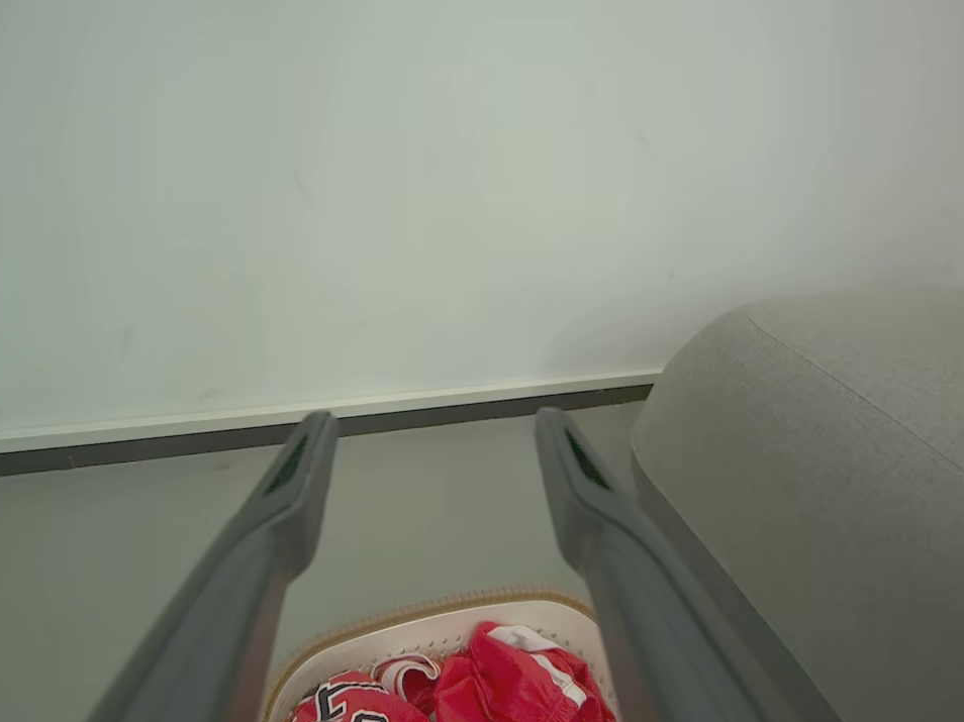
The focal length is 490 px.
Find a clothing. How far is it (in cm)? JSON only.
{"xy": [515, 683], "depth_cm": 38.9}
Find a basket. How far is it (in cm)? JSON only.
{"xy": [425, 629], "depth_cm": 42.0}
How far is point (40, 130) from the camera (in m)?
0.437
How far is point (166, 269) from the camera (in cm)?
54.6
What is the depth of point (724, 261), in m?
0.788
